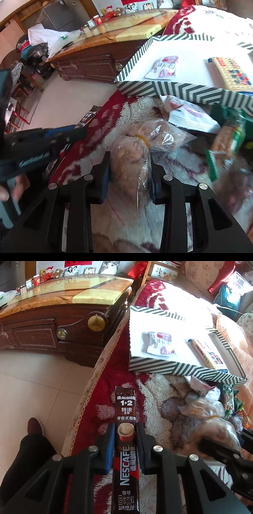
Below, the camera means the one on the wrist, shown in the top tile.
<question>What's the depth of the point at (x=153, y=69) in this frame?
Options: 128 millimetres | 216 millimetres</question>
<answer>216 millimetres</answer>
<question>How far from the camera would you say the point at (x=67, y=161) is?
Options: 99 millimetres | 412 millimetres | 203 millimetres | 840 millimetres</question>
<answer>203 millimetres</answer>
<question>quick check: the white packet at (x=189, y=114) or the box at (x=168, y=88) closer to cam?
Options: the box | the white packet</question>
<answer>the white packet</answer>
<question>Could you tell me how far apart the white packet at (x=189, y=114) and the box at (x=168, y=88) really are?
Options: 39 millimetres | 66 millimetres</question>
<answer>66 millimetres</answer>
